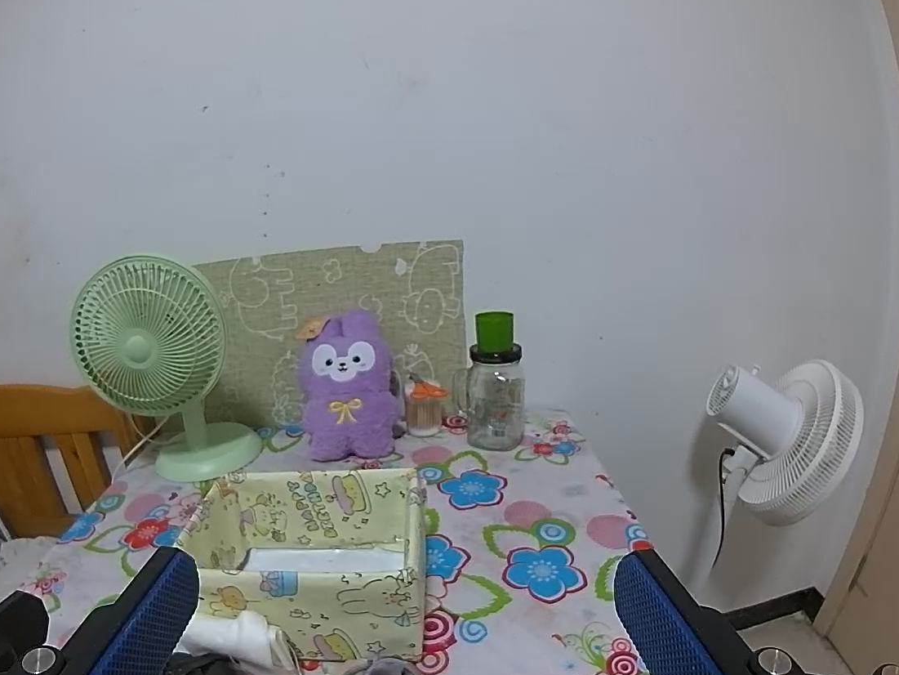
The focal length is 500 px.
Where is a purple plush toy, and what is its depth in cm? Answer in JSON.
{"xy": [352, 411], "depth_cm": 69.4}
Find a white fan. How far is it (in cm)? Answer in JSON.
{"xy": [797, 429], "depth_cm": 62.3}
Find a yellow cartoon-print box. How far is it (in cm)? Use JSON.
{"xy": [316, 551], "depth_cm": 49.5}
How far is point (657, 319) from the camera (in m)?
0.780
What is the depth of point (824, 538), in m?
0.969
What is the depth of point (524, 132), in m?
0.676
